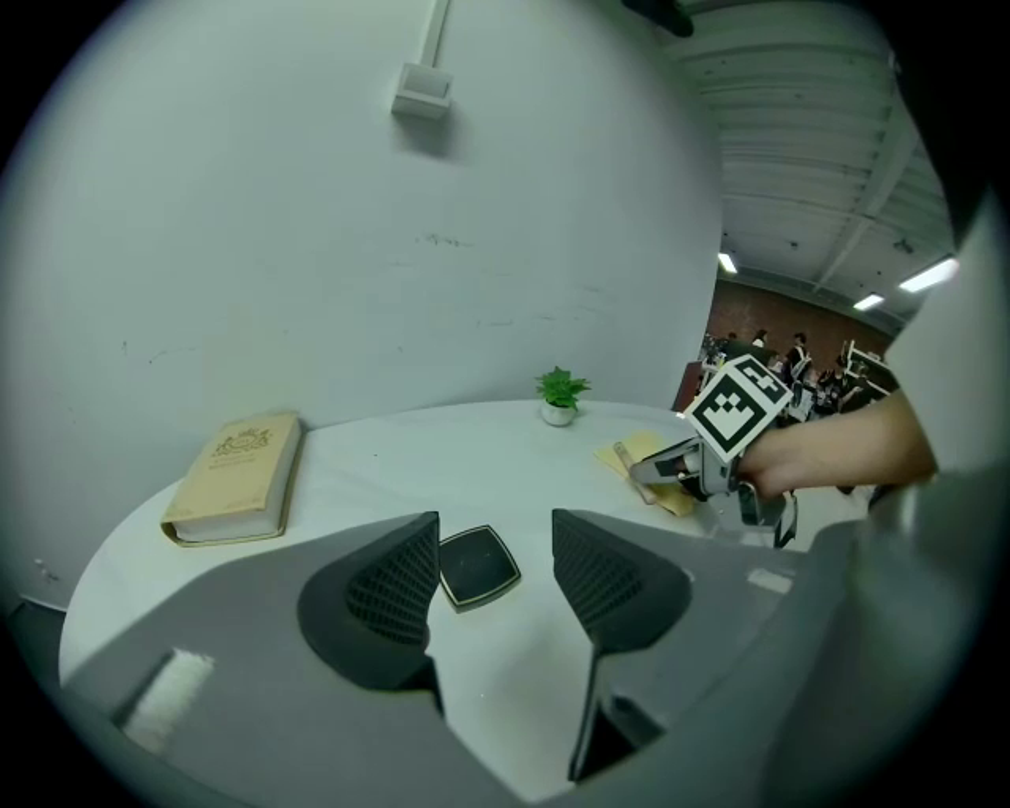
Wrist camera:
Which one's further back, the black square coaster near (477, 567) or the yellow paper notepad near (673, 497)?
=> The farther one is the yellow paper notepad.
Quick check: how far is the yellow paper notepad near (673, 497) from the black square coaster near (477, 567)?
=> That's roughly 0.272 m.
